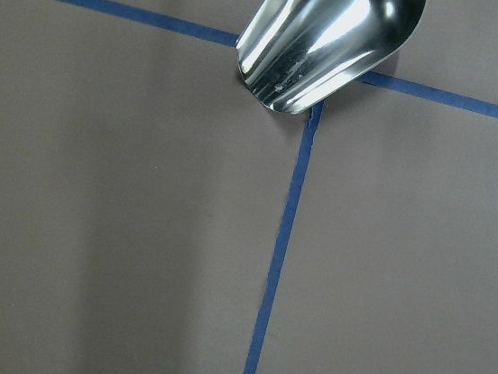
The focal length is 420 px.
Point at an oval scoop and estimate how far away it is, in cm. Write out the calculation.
Location: (316, 36)
Opposite edges: (236, 48), (398, 48)
Span in pixels = 398 - 236 = 162 px
Physical span ~ 11.9 cm
Distance from the camera = focal length * physical span / span in pixels = 420 * 11.9 / 162 = 30.9 cm
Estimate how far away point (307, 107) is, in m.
0.318
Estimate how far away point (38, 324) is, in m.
0.338
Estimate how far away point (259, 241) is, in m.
0.341
